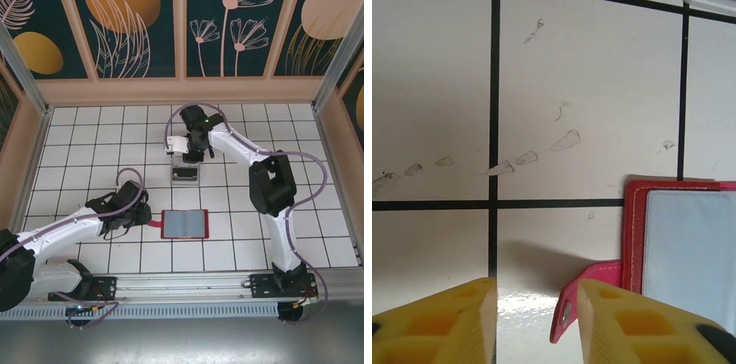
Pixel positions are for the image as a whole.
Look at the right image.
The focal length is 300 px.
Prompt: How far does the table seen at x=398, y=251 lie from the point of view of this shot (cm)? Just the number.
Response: 12.0

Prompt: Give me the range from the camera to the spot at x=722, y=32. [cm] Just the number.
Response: 16.9

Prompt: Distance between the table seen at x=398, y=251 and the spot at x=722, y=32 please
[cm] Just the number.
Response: 19.8

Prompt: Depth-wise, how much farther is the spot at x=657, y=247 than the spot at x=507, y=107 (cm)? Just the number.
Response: 2.4

